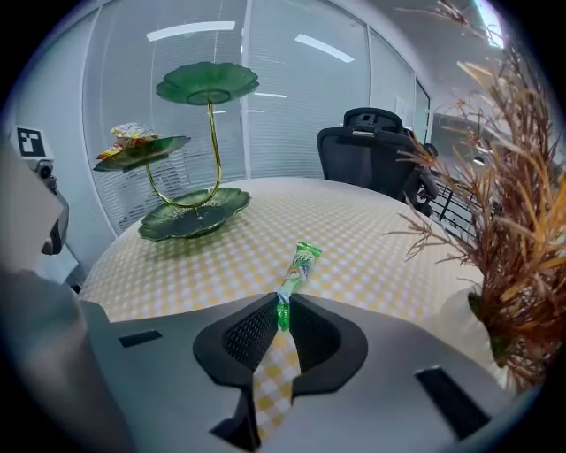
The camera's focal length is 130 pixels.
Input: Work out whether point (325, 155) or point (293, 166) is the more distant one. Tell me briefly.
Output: Of point (325, 155) and point (293, 166), the more distant from the viewpoint is point (293, 166).
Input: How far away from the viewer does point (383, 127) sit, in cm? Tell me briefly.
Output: Along the camera's viewing axis, point (383, 127) is 40.4 cm out.
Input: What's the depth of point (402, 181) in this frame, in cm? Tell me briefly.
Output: Point (402, 181) has a depth from the camera of 45.9 cm.
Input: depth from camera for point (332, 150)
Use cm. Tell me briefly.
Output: Point (332, 150) has a depth from the camera of 61.9 cm.
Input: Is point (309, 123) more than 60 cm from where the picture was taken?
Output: Yes.
